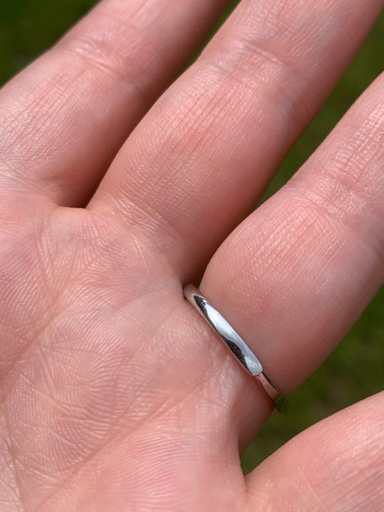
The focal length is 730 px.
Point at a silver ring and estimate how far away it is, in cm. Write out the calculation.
Pixel: (235, 345)
Opposite edges: (187, 286), (286, 408)
Span in pixels = √((286 - 187)² + (408 - 286)²) = 157 px
Actual span ≈ 1.9 cm
Depth = focal length × actual span / span in pixels = 730 × 1.9 / 157 = 8.8 cm
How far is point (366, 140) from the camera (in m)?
0.091
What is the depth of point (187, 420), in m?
0.085
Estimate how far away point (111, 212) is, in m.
0.095
